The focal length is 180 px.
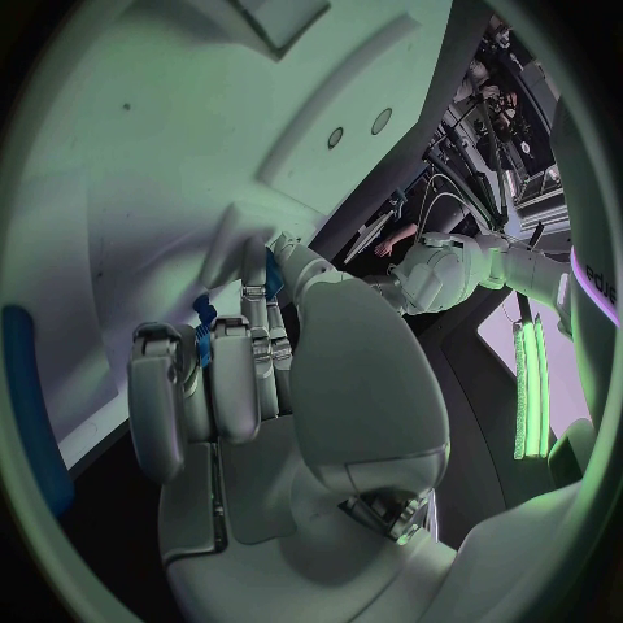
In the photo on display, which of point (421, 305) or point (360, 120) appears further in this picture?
point (421, 305)

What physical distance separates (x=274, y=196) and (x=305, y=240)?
9.1cm

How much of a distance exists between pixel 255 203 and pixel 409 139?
266mm

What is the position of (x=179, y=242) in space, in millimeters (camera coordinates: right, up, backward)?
(-60, 26, -67)

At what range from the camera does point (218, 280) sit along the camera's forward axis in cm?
10.7

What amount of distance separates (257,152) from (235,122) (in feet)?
0.063

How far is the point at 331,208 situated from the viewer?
6.65 inches

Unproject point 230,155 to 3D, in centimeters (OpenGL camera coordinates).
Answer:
(-3.1, 5.1, -5.7)

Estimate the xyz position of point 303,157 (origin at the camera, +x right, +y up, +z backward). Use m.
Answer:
(-0.002, 0.064, -0.078)

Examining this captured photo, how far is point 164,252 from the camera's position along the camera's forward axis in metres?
0.063

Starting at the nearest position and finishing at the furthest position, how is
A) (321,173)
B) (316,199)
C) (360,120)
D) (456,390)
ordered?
(360,120) → (321,173) → (316,199) → (456,390)

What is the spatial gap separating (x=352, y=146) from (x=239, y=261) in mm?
103

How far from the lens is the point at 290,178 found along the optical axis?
0.279ft

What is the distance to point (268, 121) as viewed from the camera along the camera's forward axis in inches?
2.20

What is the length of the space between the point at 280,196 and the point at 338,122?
52 mm

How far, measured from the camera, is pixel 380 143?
4.98 inches

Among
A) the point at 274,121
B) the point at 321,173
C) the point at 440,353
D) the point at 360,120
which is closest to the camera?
the point at 274,121

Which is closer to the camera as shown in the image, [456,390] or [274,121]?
[274,121]

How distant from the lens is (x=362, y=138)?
0.098 meters

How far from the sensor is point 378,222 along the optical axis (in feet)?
4.208

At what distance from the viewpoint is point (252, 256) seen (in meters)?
0.104

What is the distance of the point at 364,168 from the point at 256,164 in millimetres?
132

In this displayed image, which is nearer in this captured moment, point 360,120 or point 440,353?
point 360,120
